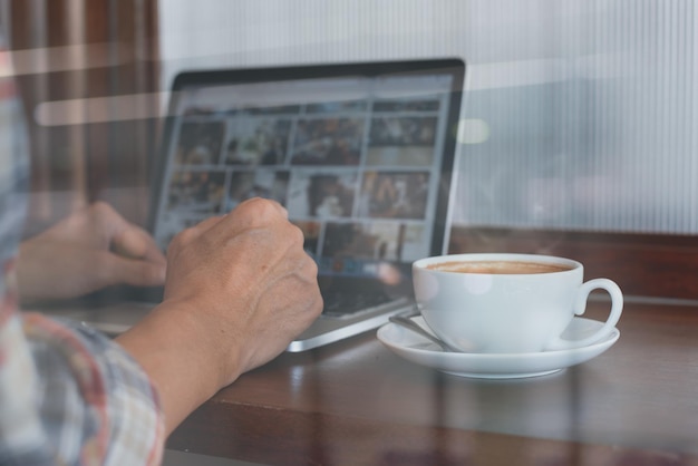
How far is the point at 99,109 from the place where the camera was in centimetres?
107

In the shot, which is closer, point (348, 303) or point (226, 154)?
point (348, 303)

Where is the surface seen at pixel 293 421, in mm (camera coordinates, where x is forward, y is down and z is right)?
(405, 97, -28)

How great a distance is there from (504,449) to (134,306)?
1.41ft

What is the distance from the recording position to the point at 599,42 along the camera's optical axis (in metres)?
0.74

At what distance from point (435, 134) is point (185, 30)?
43 centimetres

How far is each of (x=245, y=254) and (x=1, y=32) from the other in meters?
0.25

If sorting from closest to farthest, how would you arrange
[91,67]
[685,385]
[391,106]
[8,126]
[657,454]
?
[8,126]
[657,454]
[685,385]
[391,106]
[91,67]

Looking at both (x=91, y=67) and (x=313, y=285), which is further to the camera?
(x=91, y=67)

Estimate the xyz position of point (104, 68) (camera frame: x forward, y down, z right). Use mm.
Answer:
(1072, -223, -331)

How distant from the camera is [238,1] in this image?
3.16 ft

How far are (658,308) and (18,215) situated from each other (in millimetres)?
558

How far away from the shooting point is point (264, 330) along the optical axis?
19.2 inches

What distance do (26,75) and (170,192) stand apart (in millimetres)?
297

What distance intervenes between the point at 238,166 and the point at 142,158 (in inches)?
10.9

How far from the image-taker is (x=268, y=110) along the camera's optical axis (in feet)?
2.77

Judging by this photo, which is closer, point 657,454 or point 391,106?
point 657,454

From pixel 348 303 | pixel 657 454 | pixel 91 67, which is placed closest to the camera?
pixel 657 454

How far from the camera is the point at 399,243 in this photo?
752mm

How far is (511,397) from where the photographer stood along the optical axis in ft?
1.34

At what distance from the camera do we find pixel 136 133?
107 centimetres

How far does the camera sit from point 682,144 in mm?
696

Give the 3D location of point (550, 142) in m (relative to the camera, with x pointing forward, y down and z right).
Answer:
(0.78, -0.09, 0.20)
